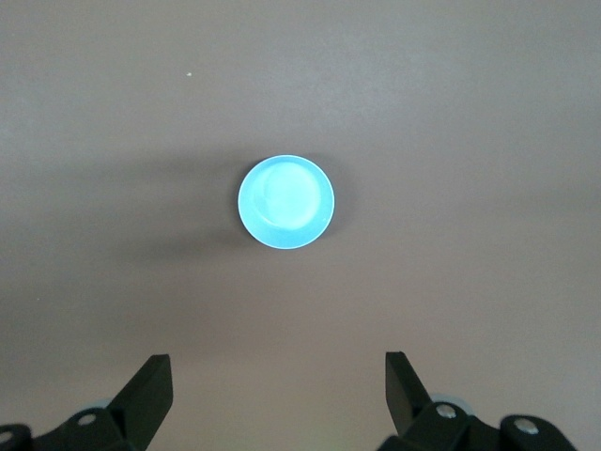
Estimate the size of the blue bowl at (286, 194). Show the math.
Physical size ≈ 12.3 cm
Opposite edges: (238, 202), (333, 202)
Size in the image = 333 - 238 = 95 px
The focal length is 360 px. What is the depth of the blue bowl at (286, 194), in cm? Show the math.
Distance from the camera = focal length × physical size / size in the image = 360 × 12.3 / 95 = 46.6 cm
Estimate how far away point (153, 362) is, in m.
0.14
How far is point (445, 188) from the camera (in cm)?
50.9
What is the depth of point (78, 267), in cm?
50.8
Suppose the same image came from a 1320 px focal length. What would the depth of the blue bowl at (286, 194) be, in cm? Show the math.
Distance from the camera = focal length × physical size / size in the image = 1320 × 12.3 / 95 = 170.9 cm
